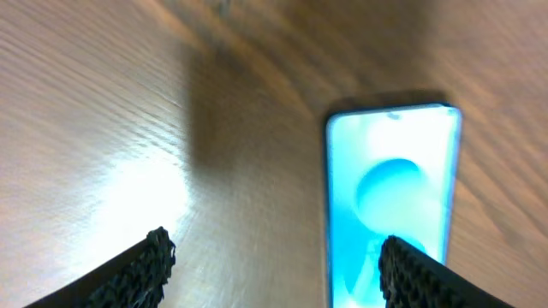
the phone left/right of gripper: Right.
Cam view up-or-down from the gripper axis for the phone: Up.
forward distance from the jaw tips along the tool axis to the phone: 0.065 meters.
